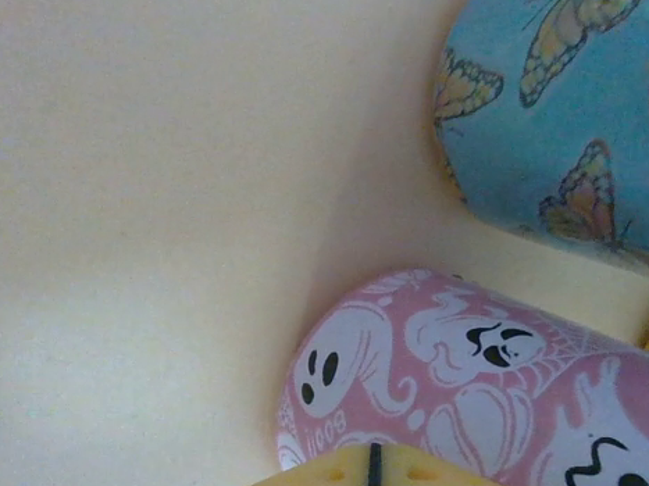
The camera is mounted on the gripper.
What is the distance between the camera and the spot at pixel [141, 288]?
Somewhere near 13.4 cm.
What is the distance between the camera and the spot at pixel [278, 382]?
Somewhere near 15.9 cm.
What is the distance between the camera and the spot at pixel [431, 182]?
Somewhere near 16.9 cm.
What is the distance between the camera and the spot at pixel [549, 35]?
Somewhere near 12.1 cm.
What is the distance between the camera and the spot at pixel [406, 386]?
Somewhere near 11.5 cm.
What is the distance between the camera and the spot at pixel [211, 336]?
Somewhere near 14.5 cm.
